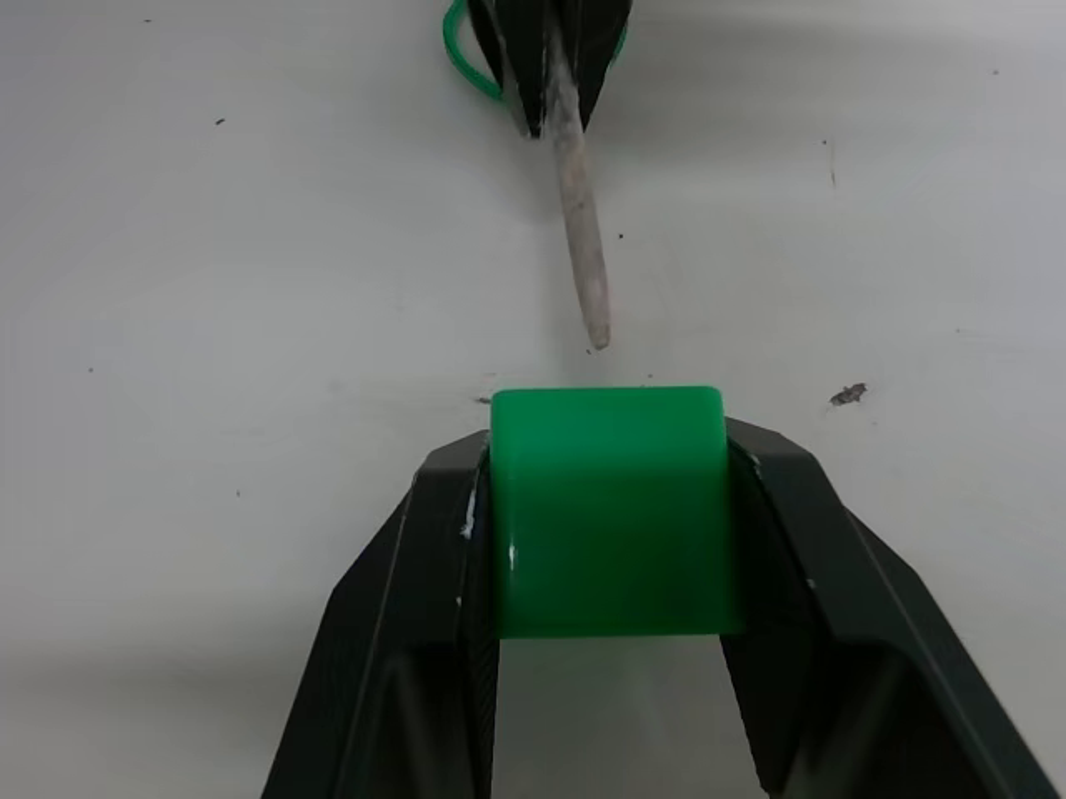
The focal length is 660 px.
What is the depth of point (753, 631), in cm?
7.0
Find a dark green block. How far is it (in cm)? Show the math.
Position in the image: (608, 506)
Edge pixels: (611, 388), (620, 634)
Apparent size = √((620 − 611)² + (634 − 388)²) = 246 px
Real size ≈ 2.8 cm
Distance from the camera = focal length × real size / apparent size = 660 × 2.8 / 246 = 7.5 cm
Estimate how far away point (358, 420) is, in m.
0.101
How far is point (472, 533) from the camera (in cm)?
6.8
